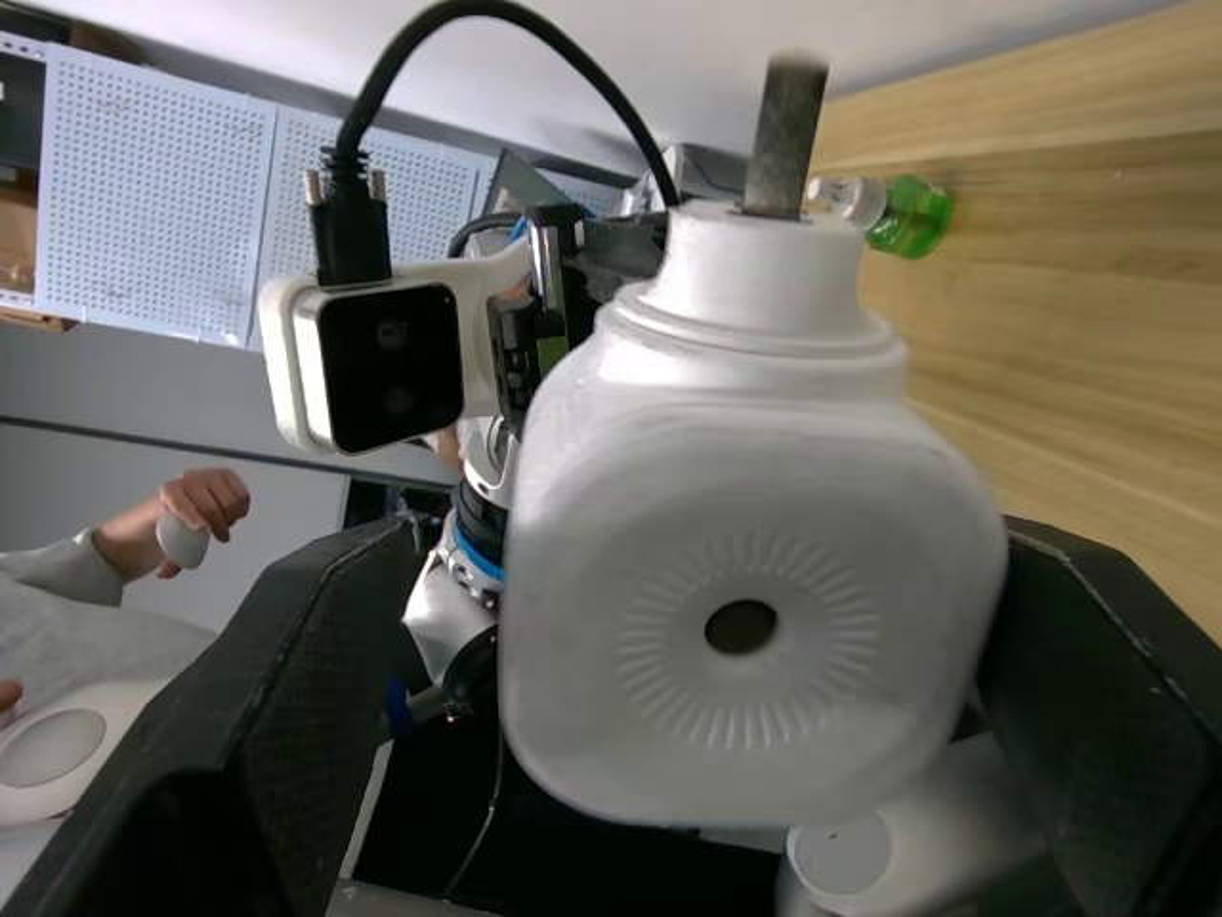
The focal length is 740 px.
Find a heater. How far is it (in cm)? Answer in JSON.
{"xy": [743, 595], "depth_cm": 8.1}
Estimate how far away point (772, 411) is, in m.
0.074
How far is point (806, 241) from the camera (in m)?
0.075
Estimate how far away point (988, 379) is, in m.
0.375
